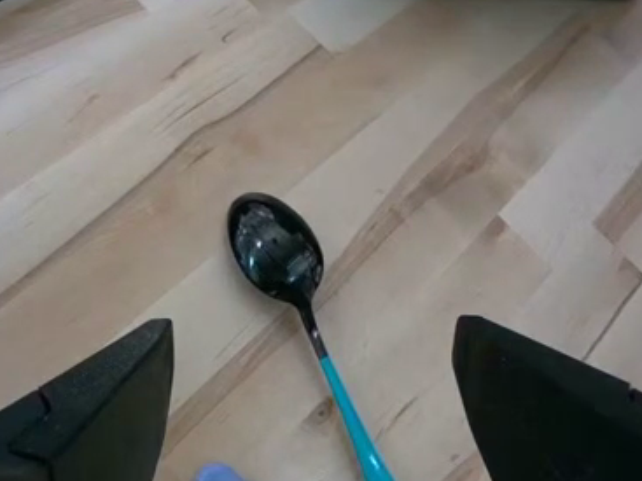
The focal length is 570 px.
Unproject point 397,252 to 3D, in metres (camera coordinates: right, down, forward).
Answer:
(0.040, 0.007, 0.310)

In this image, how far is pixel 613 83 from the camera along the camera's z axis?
0.40 m

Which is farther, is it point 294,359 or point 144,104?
point 144,104

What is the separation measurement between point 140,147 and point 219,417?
141 mm

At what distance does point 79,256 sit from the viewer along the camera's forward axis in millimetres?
260

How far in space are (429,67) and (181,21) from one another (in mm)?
154

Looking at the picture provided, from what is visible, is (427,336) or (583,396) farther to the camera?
(427,336)

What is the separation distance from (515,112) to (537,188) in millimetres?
52

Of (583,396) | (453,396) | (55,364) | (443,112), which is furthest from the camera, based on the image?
(443,112)

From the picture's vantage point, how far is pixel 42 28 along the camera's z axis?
294 mm

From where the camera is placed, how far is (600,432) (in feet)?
0.23

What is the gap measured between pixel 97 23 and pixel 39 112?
0.211 ft

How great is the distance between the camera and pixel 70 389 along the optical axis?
72 mm

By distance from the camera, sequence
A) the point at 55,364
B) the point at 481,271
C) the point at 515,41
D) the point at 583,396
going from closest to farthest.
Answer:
the point at 583,396
the point at 55,364
the point at 481,271
the point at 515,41

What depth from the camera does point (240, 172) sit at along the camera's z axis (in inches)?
11.80

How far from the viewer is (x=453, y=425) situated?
0.29m

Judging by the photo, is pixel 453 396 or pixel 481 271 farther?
pixel 481 271

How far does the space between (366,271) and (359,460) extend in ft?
0.31

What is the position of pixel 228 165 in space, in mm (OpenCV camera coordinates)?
(-50, -40, 299)

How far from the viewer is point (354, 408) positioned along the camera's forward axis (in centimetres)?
26.9

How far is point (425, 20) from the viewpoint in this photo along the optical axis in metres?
0.37

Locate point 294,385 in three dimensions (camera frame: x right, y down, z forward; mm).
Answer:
(-13, 69, 270)

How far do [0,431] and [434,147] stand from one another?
1.009ft
